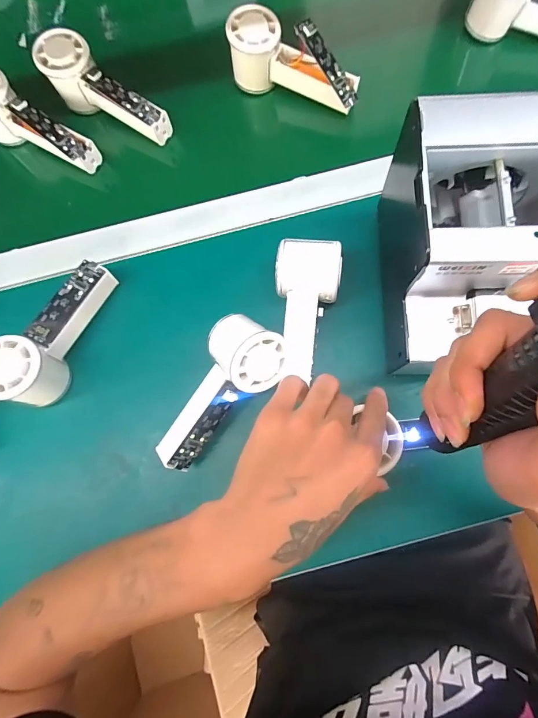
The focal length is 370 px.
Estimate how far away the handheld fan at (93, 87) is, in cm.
41.3
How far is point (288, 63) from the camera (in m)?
0.380
